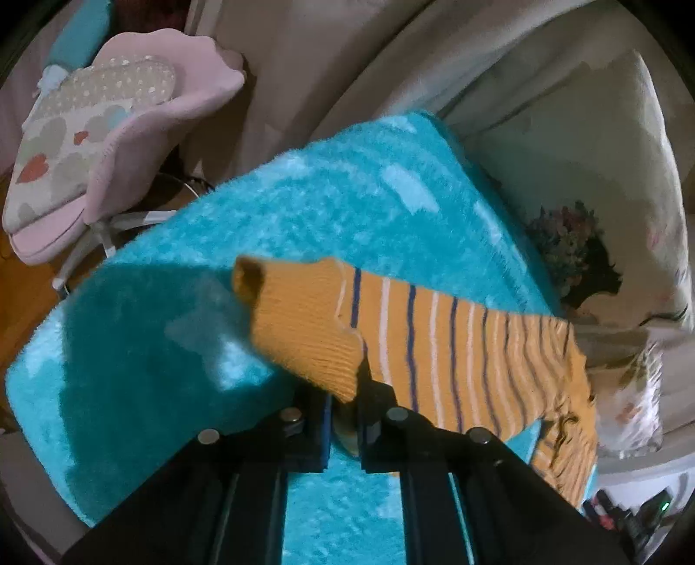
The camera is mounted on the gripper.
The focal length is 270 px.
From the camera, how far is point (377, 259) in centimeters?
That's 16.1 cm.
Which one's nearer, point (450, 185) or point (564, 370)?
Point (450, 185), by the look of it.
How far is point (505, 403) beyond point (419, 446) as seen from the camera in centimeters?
Close to 11.7 cm.
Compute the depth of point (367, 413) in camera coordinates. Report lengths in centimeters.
Roughly 8.2 cm from the viewpoint.
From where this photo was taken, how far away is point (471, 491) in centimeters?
4.9 cm.
